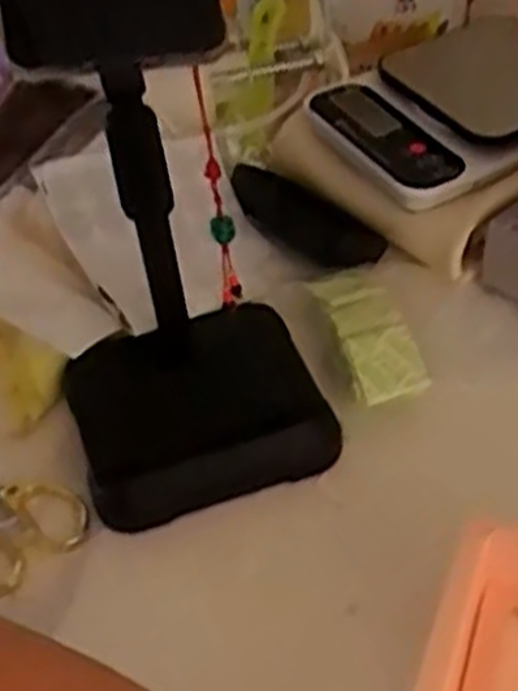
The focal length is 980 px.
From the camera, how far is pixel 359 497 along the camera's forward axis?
0.478 metres

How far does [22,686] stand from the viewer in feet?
0.910

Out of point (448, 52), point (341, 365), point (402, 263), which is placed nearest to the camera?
point (341, 365)

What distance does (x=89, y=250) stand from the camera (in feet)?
1.756

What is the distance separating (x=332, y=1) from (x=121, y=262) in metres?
0.284

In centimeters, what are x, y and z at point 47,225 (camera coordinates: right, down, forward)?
(-11.2, -6.4, 53.7)

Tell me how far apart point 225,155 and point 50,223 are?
0.441 ft

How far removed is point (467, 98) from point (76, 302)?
39.5 centimetres

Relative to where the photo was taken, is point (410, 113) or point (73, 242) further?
point (410, 113)

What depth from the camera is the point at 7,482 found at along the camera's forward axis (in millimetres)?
507

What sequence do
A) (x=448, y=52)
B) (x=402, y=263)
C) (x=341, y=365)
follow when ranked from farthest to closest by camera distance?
(x=448, y=52)
(x=402, y=263)
(x=341, y=365)

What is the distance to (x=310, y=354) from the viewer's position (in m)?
0.519

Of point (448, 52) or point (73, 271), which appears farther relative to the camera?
point (448, 52)

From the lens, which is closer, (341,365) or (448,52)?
(341,365)

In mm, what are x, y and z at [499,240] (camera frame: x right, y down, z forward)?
(134, -59, 538)

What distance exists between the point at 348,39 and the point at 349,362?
30.6 cm

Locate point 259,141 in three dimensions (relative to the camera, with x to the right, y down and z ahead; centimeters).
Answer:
(0.1, -13.1, 63.2)

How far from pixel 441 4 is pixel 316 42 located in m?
0.090

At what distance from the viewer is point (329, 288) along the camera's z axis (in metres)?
0.529

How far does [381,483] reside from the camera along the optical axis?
480 mm

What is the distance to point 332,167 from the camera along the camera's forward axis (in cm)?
66.3

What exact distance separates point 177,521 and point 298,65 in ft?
1.105

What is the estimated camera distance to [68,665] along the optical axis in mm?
287
